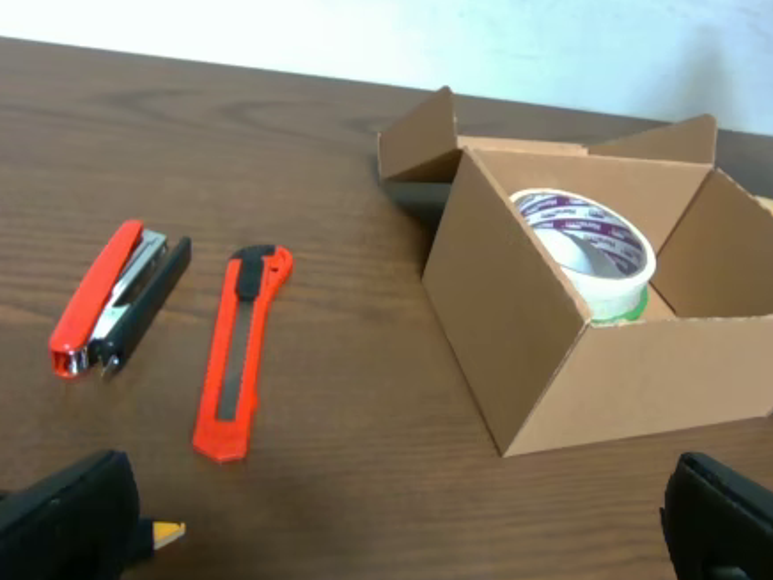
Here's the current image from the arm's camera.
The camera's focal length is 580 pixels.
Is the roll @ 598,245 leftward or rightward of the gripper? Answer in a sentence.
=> The roll @ 598,245 is positioned to the gripper's right.
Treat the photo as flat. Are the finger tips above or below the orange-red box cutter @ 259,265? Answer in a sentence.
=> In the photo, the finger tips are below the orange-red box cutter @ 259,265.
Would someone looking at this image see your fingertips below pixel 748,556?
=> No.
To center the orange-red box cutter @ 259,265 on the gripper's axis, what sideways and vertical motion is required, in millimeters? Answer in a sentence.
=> To center the orange-red box cutter @ 259,265 on the tool axis, the gripper moves 81 mm to the left and 69 mm down.
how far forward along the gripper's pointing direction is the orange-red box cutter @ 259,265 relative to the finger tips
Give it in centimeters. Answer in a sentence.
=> To be level with the orange-red box cutter @ 259,265, the gripper must still advance 24 cm.
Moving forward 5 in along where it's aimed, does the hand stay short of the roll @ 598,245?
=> yes
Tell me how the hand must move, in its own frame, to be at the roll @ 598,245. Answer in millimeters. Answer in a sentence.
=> In the tool frame, the offset from the fingertips to the roll @ 598,245 is 118 mm to the right, 58 mm down and 243 mm forward.
